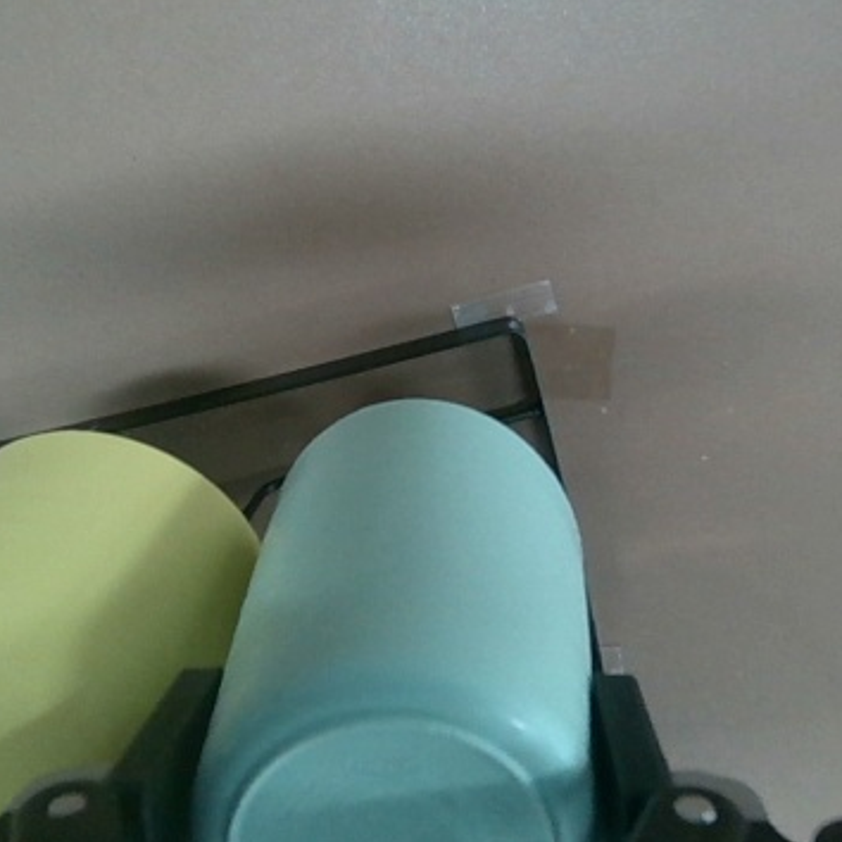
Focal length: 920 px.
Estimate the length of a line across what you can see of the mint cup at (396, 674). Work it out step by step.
Actual span ≈ 5.8 cm
Edge pixels: (224, 674), (593, 674)
Span in pixels = 593 - 224 = 369 px
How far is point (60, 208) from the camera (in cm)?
25.8
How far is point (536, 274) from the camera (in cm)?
27.0
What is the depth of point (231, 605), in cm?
18.3
